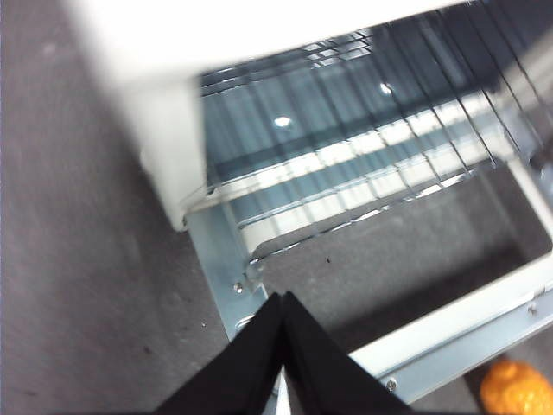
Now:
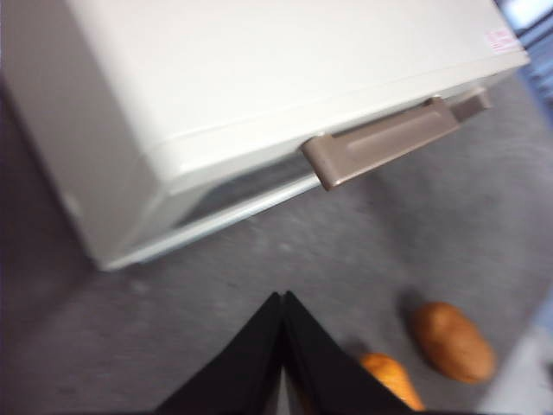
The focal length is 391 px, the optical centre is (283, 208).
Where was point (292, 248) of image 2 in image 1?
[408, 222]
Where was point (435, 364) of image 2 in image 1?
out of view
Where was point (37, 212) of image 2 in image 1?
[141, 180]
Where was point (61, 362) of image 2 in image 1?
[154, 322]
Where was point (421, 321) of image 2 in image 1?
out of view
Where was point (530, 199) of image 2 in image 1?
out of view
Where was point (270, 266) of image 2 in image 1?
[379, 242]
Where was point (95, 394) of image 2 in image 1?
[183, 358]
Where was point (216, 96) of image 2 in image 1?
out of view
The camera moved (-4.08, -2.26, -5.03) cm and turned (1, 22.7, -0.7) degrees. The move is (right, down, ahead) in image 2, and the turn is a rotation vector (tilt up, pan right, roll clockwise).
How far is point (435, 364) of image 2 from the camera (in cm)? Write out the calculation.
In image 1: out of view, so can't triangulate
Depth by eye: about 42.6 cm
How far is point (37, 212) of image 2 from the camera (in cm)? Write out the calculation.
In image 1: (141, 180)
Lens distortion: small
With the camera's turn undone = (141, 180) rotated by (-1, -22.7, 0.7) degrees = (-76, 177)
Parallax in x = -76 - 37 = -113 px
Pixels from centre = -76 - 283 = -359 px
Depth = (focal length * move right - pixels from centre * move ahead) / parallax = (391 * (-4.08) - (-359) * (-5.03)) / (-113) = (-1595.28 - 1805.77) / (-113) = -3401.05 / (-113) = 30.1 cm
